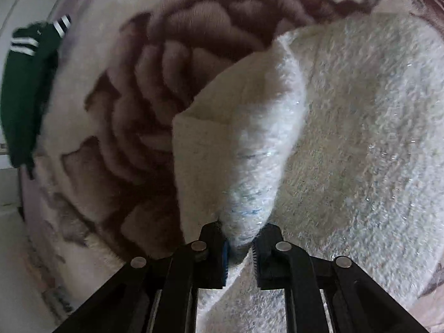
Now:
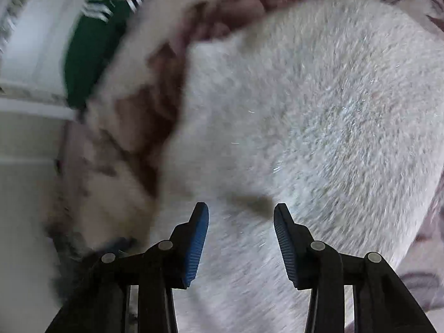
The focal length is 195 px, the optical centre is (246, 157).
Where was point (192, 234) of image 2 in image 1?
on the gripper
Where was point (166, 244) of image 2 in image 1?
on the gripper
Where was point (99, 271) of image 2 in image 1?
on the gripper
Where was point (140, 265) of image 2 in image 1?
on the gripper
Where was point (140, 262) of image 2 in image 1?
on the gripper
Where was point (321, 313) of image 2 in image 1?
on the gripper
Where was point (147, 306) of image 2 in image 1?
on the gripper
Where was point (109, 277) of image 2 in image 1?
on the gripper
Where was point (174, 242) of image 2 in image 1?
on the gripper
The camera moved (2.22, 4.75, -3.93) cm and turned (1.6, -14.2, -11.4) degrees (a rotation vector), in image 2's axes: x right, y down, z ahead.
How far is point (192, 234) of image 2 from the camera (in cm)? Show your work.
In image 1: it moves with the camera, so can't triangulate
Depth by eye ≈ 8.4 cm
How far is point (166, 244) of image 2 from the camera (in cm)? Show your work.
In image 1: it moves with the camera, so can't triangulate
Depth by eye ≈ 7.3 cm
